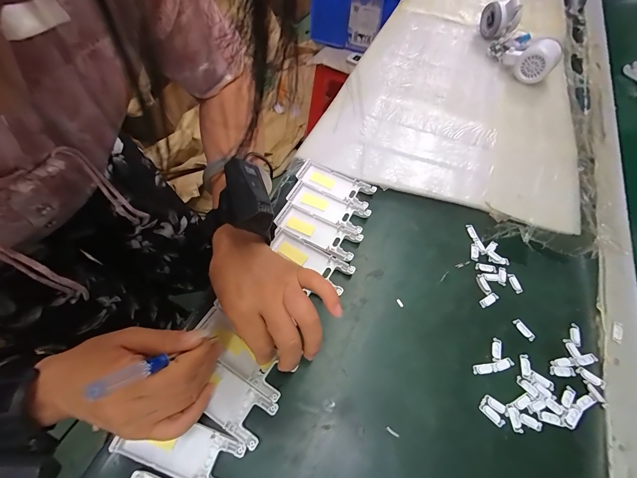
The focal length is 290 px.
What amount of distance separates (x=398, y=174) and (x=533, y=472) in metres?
0.336

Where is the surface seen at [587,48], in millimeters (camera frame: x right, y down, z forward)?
(541, -383, 584)

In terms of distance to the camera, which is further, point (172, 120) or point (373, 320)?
point (172, 120)

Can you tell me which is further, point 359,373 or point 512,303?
point 512,303

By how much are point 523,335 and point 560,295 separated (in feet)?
0.238

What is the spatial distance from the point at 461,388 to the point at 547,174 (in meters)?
0.329

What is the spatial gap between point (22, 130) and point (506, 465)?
0.459m

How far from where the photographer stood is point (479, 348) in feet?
0.993

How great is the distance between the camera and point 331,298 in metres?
0.246

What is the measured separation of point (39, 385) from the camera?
0.214 metres

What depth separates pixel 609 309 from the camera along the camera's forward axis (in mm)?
320

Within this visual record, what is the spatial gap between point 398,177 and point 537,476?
33.3 cm

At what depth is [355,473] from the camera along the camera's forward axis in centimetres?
25.2

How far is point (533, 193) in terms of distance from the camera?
0.398 metres

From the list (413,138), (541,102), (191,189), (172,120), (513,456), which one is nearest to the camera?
(513,456)

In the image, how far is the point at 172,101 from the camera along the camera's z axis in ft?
4.051

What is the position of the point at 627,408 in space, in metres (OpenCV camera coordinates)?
(0.291, 0.159, 0.274)

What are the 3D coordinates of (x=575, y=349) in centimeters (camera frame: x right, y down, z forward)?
(26.7, 11.4, 30.1)

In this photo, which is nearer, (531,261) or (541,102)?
(531,261)

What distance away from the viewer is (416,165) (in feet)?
1.331

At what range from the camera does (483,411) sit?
10.87 inches

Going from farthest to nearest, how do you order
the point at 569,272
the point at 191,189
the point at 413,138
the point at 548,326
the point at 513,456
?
the point at 191,189
the point at 413,138
the point at 569,272
the point at 548,326
the point at 513,456

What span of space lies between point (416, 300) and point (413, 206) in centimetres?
13.3
